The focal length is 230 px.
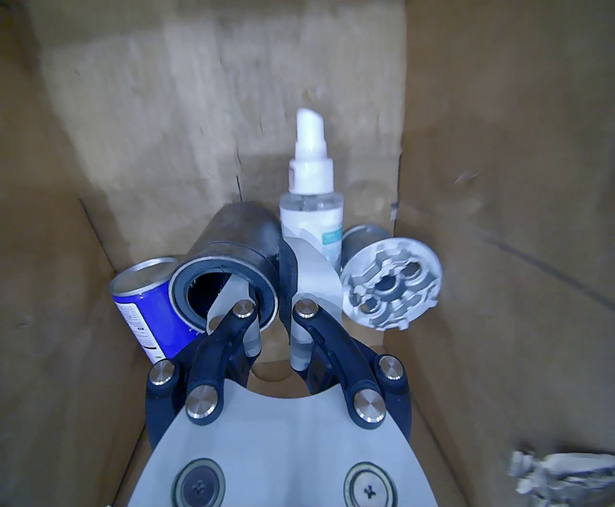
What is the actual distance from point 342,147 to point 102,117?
0.14 meters

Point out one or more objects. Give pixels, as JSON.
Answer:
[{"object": "box", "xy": [480, 240]}, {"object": "clear spray bottle", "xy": [312, 211]}, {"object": "blue can", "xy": [137, 307]}, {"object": "dark metal cylinder", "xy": [235, 235]}]

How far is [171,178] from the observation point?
15.0cm

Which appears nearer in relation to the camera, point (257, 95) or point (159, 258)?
point (257, 95)

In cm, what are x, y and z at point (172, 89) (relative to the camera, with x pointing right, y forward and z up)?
(-6.6, 12.8, 9.0)

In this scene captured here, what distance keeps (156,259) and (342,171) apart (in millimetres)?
147

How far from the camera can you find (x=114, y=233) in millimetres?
165

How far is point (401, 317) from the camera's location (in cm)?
13.1

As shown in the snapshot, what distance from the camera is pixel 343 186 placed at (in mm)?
158

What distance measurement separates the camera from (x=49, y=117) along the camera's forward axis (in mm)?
130

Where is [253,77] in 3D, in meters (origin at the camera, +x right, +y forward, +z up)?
(-0.021, 0.127, 0.096)

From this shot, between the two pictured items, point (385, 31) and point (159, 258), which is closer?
point (385, 31)

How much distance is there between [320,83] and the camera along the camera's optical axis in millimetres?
130

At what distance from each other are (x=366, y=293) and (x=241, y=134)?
120 mm

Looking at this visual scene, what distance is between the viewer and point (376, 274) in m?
0.12

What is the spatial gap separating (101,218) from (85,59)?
95 millimetres

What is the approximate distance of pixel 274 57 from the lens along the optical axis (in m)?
0.12
